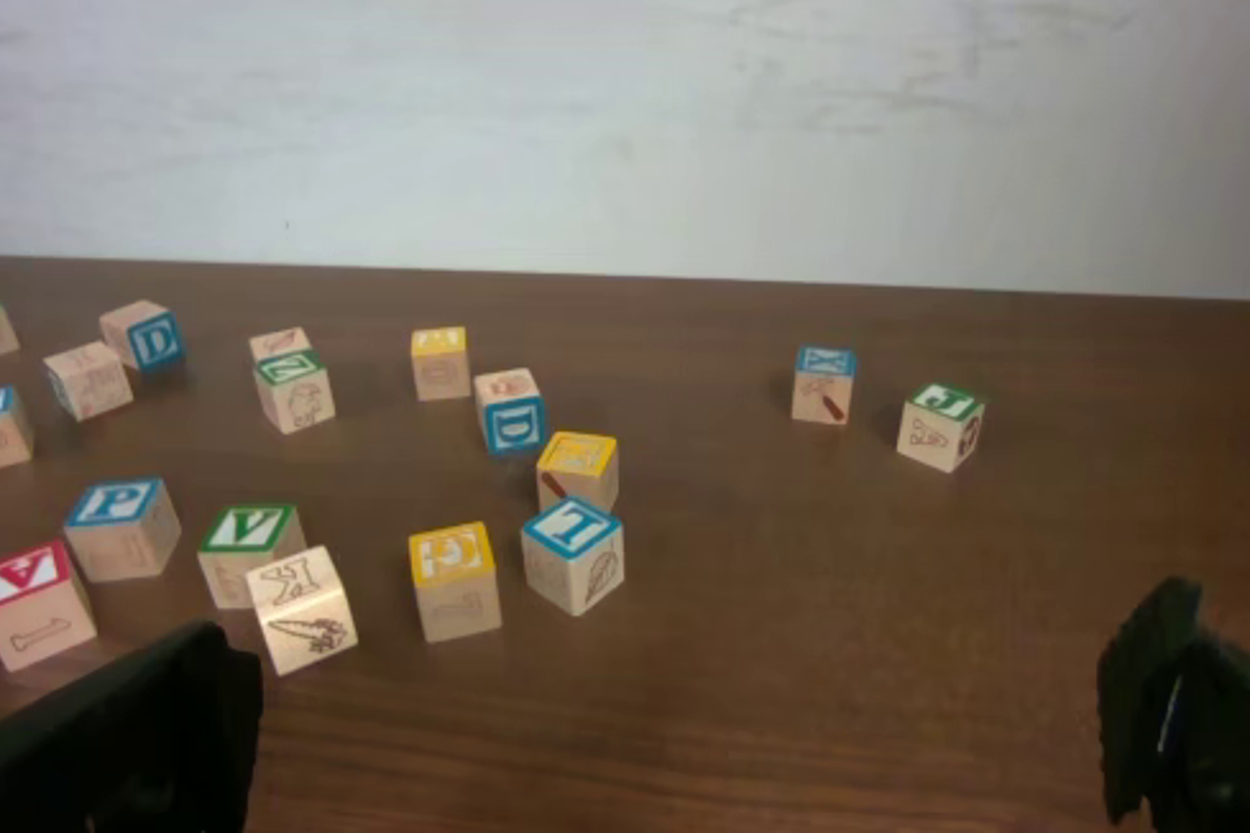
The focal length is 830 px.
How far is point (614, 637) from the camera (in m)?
0.327
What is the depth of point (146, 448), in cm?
44.8
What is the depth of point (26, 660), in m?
0.316
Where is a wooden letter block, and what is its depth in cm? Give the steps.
Position in the image: (451, 553)
Endpoints: (446, 530), (464, 635)
Apparent size = sqrt((464 - 446)^2 + (635 - 530)^2) = 107 px
Actual size: about 4.2 cm
Depth = focal length * actual size / apparent size = 830 * 4.2 / 107 = 32.6 cm
